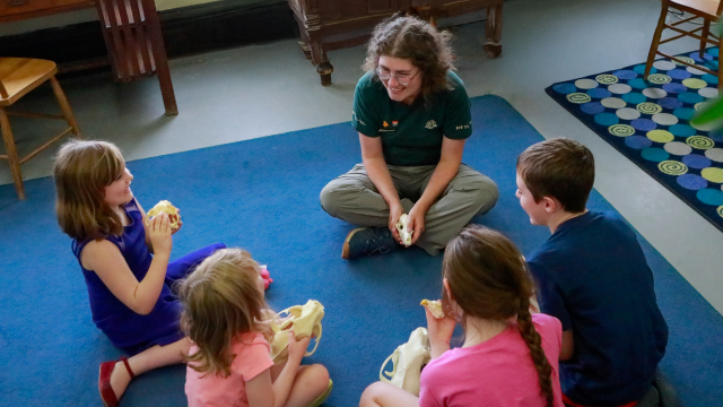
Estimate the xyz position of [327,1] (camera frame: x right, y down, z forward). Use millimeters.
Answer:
(-179, -1048, 3119)

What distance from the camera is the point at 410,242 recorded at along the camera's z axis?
2.10m

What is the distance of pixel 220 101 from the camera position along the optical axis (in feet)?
10.9

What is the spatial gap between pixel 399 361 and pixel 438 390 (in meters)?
0.51

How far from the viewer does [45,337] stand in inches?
78.4

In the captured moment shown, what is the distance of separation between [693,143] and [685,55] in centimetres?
92

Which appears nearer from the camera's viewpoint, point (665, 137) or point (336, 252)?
point (336, 252)

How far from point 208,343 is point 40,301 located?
1.12 metres

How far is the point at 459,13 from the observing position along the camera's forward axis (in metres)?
3.34

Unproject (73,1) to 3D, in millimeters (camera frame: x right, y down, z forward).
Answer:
(-1339, -939, 2797)

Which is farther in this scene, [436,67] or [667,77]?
[667,77]

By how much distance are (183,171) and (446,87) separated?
52.5 inches

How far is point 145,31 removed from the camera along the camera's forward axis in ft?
9.95

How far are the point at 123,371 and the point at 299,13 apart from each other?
2.18 meters

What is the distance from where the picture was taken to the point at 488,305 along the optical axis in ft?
3.87

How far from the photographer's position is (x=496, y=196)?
2.23m

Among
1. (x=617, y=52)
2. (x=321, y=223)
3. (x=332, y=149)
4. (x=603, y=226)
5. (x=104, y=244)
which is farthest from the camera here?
(x=617, y=52)

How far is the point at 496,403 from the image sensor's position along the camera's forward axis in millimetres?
1170

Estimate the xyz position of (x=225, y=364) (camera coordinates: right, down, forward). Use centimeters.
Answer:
(-31, 36, 136)

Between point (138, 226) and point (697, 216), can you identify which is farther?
point (697, 216)

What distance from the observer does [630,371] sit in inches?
54.9

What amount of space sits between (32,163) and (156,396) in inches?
65.3

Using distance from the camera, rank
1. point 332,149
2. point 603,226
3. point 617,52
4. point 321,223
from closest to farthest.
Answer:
point 603,226 < point 321,223 < point 332,149 < point 617,52
